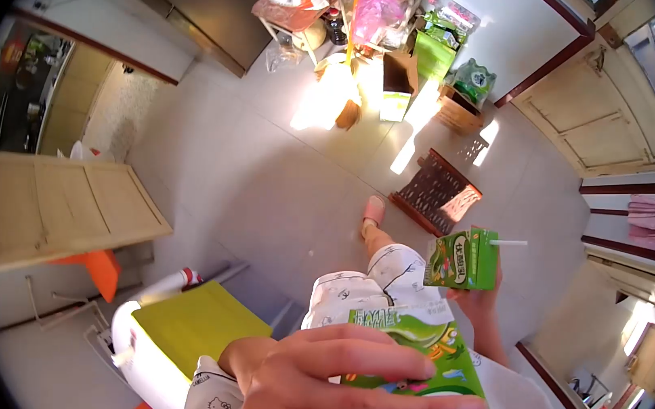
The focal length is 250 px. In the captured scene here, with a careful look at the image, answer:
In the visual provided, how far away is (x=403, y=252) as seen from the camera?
618 mm

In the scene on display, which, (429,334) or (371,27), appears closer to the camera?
(429,334)

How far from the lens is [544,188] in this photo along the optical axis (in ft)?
3.191

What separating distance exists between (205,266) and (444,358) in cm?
169.0

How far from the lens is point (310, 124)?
1.344 meters

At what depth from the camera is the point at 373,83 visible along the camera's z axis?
119.7 centimetres

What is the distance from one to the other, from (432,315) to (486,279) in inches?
5.31

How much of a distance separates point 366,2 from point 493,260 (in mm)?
816

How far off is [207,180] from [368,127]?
1109 mm

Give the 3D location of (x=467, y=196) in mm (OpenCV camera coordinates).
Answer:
(591, -31, 928)

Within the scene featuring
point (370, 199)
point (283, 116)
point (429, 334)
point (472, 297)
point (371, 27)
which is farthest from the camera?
point (283, 116)

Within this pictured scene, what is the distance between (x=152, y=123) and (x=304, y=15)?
153.1 centimetres

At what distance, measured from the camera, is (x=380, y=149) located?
1.257 meters

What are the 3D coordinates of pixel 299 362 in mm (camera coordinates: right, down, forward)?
(-13, 68, 91)

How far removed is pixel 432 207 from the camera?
95.8 centimetres

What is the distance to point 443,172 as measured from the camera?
3.112 ft

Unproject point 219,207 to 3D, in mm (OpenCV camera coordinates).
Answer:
(-710, 22, 1513)

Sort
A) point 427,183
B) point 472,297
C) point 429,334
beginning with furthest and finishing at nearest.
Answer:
point 427,183 → point 472,297 → point 429,334

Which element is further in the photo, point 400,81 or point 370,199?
point 370,199

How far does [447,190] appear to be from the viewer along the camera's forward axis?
0.958 m

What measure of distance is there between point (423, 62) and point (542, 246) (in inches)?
47.06

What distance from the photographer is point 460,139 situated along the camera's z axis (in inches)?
45.81

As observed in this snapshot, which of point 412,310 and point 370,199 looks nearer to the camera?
point 412,310
